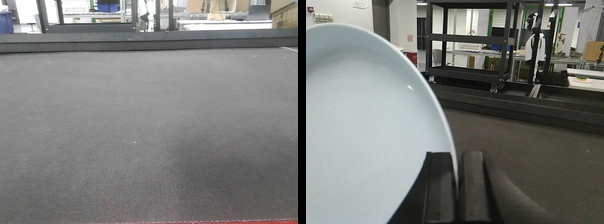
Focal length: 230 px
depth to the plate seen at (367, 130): 17.7 cm.
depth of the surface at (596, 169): 66.9 cm.
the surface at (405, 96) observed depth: 16.5 cm.
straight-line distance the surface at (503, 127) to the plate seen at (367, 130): 78.9 cm.
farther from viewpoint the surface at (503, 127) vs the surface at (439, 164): The surface at (503, 127).
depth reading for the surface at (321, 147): 18.0 cm.
